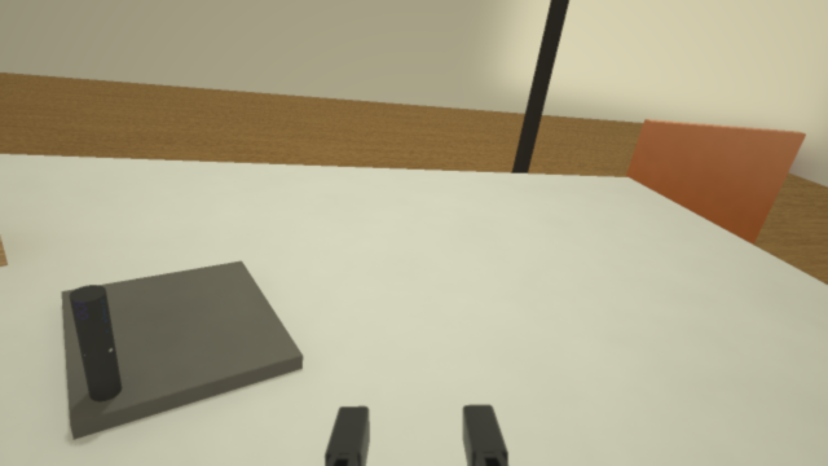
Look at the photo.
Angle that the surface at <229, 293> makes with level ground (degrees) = 0
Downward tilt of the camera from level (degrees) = 25
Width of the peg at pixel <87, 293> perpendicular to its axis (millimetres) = 13
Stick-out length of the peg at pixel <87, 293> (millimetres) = 56
